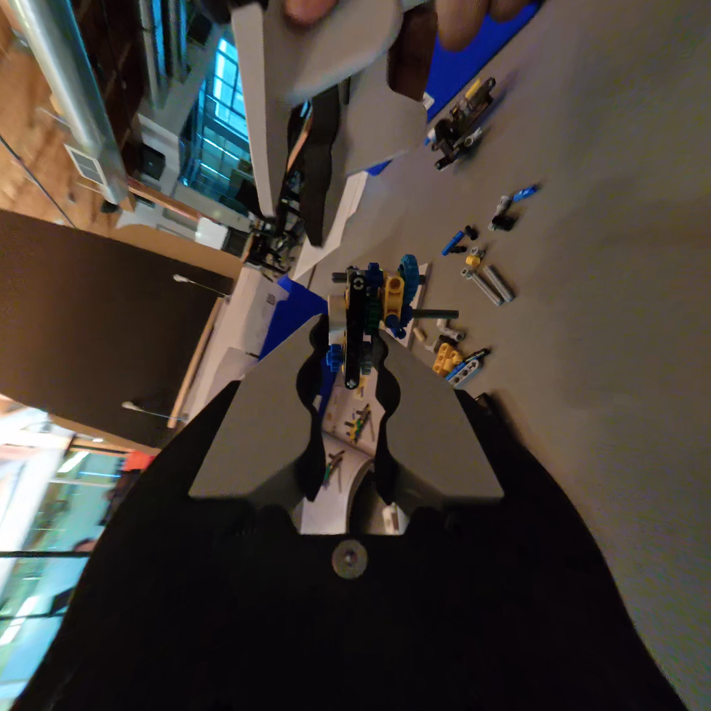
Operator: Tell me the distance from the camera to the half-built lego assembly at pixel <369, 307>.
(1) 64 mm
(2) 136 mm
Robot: (2) 136 mm
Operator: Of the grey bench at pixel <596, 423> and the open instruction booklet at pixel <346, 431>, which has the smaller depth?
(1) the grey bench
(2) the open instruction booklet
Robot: (1) the grey bench
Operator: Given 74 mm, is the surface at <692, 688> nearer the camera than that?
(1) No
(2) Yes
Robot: (1) No
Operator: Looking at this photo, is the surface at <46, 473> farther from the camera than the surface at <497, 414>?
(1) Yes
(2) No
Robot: (1) Yes
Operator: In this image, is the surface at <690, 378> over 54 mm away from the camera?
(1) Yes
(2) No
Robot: (1) Yes
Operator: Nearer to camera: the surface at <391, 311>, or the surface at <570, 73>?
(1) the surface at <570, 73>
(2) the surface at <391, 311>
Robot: (2) the surface at <391, 311>
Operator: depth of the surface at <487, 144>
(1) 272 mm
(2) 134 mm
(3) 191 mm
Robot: (1) 272 mm
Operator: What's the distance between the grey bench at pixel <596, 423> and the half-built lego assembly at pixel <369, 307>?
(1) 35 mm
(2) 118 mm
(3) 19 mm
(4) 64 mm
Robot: (2) 118 mm
